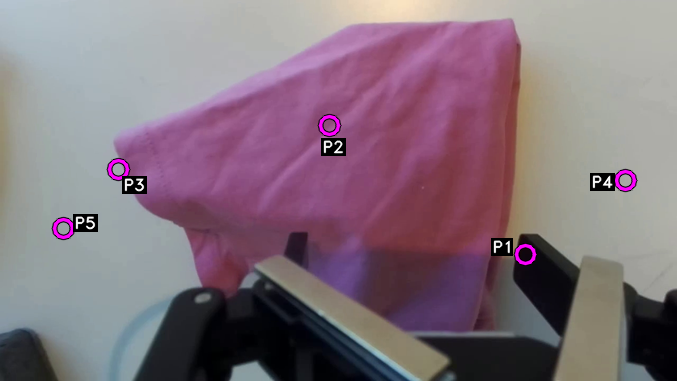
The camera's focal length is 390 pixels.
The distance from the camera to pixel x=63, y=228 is 25.6 centimeters.
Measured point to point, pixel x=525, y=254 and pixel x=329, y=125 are 9.8 centimeters apart.
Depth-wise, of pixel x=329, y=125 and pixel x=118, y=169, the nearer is pixel x=329, y=125.
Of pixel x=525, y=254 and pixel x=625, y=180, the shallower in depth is pixel x=525, y=254.
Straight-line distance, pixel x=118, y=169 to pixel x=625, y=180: 29.1 centimeters.
